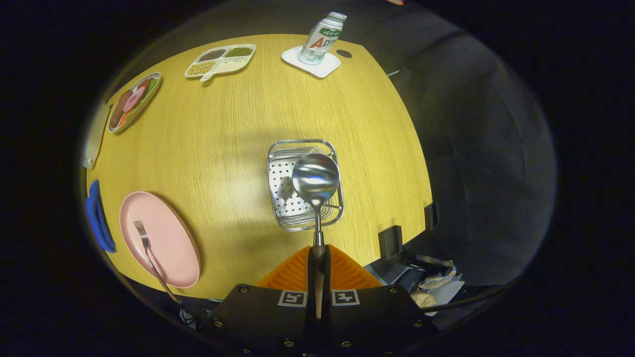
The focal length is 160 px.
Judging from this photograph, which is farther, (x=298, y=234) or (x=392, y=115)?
(x=392, y=115)

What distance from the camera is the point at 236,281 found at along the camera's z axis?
20.8 cm

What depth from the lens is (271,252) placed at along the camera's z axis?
0.787 feet

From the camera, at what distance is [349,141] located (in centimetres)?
31.6

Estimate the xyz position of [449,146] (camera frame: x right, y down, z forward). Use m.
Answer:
(0.549, -0.190, 0.523)

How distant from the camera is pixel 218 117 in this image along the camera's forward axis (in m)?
0.224

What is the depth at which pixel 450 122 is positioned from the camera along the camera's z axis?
0.464m

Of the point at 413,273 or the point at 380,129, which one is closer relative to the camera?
the point at 380,129

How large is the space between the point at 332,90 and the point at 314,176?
302 millimetres

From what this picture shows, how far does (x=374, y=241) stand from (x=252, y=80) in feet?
1.566

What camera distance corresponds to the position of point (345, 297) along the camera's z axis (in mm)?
61

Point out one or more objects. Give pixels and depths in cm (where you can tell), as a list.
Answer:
- pink plate (171, 237)
- wire holder (278, 163)
- spoon (316, 179): 13.6 cm

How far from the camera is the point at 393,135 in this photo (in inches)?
14.68

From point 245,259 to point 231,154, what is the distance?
0.654ft

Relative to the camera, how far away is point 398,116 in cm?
39.3

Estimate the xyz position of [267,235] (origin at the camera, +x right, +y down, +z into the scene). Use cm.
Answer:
(-8.8, 9.3, 24.1)

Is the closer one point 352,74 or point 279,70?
point 279,70

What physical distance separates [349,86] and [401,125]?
0.187 m
